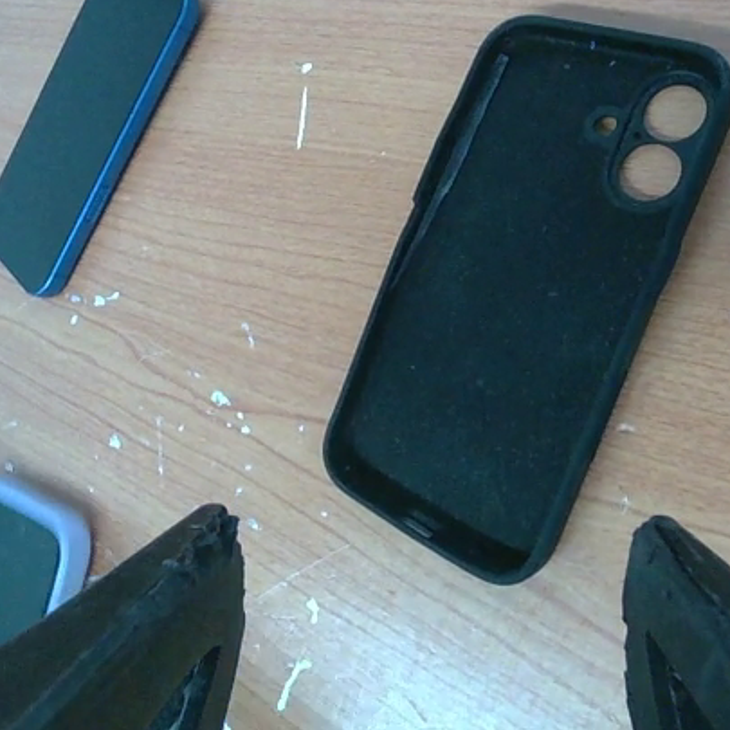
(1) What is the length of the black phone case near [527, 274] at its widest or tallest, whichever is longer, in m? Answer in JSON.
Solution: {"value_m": 0.152}
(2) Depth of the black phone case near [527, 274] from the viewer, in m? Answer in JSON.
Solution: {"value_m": 0.199}
